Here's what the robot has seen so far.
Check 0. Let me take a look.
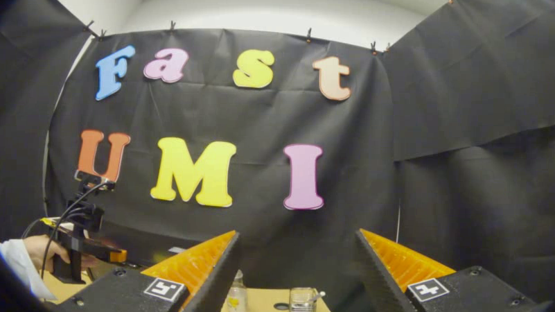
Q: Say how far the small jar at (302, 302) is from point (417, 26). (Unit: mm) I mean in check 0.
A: 1440
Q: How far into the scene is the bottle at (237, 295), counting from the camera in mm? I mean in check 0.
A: 490
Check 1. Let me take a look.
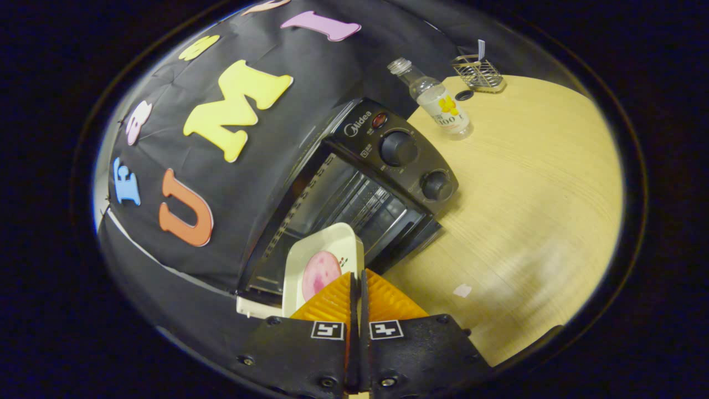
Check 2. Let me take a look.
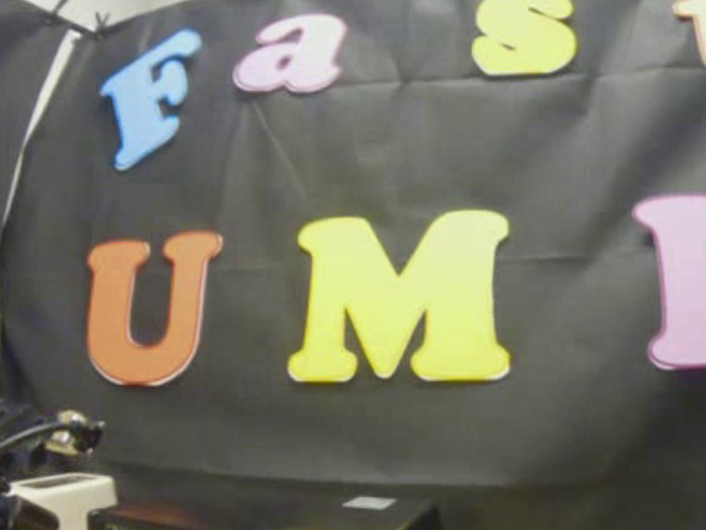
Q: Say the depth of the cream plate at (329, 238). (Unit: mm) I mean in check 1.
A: 197
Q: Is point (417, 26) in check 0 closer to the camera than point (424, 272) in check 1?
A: no
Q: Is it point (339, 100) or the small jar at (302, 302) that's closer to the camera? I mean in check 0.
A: small jar at (302, 302)
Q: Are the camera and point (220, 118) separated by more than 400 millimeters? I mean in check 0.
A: yes
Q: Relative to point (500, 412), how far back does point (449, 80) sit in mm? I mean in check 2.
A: 206
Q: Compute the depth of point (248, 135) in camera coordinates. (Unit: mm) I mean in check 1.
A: 428
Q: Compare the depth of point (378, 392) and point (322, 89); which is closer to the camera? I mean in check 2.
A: point (378, 392)
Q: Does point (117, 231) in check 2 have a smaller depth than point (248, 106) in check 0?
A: no
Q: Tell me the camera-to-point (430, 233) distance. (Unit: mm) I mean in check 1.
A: 217
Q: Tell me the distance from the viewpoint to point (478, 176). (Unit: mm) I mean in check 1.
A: 215
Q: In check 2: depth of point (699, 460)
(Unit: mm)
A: 661
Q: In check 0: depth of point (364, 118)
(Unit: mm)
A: 981
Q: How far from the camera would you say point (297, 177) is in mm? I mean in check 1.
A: 156
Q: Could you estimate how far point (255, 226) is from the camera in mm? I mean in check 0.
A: 842
